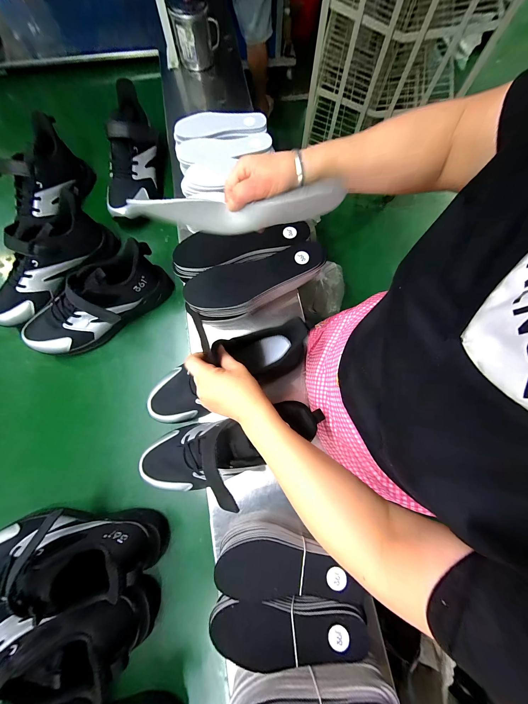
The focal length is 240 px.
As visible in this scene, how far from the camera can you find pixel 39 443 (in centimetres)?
45.5

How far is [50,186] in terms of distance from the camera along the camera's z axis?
50.8 cm

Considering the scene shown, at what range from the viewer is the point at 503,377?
0.446ft

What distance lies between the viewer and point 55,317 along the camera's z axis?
0.45 meters

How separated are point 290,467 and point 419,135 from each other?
1.218 feet

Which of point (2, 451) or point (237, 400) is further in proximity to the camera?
point (2, 451)

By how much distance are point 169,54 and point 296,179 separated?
78.5 cm

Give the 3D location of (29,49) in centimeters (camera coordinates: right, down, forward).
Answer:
(-147.9, -191.3, 151.1)

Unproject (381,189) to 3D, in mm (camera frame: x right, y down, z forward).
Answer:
(150, -207, 305)

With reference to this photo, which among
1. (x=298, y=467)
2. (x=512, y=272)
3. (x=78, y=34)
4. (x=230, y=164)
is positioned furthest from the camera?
(x=78, y=34)

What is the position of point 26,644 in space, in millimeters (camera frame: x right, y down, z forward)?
(-306, 377, 308)

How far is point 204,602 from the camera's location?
0.41 meters

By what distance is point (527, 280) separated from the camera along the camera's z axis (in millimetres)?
137

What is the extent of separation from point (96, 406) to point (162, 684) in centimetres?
45.3

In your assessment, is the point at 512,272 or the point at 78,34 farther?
the point at 78,34

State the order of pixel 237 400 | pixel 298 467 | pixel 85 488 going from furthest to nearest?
pixel 85 488, pixel 237 400, pixel 298 467

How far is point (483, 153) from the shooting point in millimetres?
257

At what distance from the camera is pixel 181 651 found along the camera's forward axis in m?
0.39

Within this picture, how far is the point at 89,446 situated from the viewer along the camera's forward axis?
455 mm

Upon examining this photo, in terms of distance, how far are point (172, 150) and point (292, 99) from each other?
70.62 inches

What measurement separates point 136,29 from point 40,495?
1404mm

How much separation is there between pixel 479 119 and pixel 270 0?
1.68m

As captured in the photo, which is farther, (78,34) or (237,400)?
(78,34)
